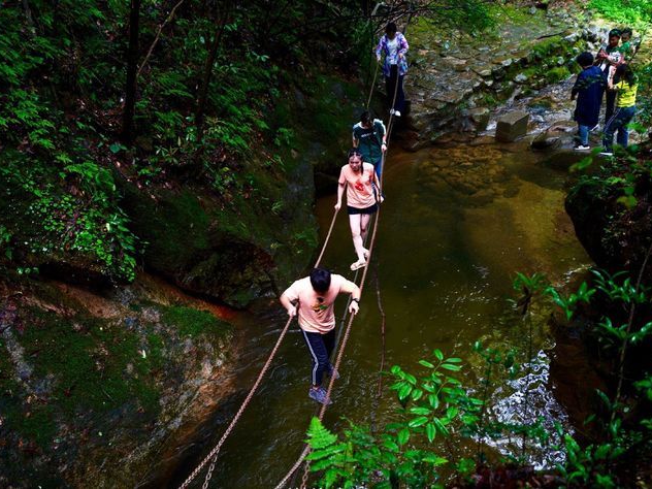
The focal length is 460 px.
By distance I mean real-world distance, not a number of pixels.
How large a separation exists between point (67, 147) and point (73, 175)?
409 millimetres

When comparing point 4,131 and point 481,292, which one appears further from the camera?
point 481,292

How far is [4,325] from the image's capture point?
4255mm

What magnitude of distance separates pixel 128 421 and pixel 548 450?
408cm

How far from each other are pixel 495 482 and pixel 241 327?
4095 millimetres

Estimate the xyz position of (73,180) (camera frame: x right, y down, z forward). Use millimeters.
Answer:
(-2919, -746, 5248)

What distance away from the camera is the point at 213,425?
4969mm

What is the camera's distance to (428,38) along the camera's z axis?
50.2 feet

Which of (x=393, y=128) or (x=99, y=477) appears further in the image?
(x=393, y=128)

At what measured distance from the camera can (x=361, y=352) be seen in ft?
19.0

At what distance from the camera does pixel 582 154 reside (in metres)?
10.3

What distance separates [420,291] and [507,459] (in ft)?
10.8

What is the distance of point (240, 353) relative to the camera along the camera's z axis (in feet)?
19.5

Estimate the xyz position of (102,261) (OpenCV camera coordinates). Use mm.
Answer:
(-2521, 192, 5128)

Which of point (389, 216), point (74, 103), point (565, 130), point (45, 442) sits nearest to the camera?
point (45, 442)

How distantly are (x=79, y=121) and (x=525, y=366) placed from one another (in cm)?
618

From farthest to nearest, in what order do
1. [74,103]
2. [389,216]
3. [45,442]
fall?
[389,216], [74,103], [45,442]

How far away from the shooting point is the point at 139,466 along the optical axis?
14.6 feet

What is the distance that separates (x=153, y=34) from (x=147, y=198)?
3183 mm

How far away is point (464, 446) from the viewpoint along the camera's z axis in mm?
4536

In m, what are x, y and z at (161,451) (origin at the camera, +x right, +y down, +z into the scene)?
(-1.67, 2.10, 4.64)

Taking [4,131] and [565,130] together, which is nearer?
[4,131]

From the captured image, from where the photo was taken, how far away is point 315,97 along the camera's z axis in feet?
32.4
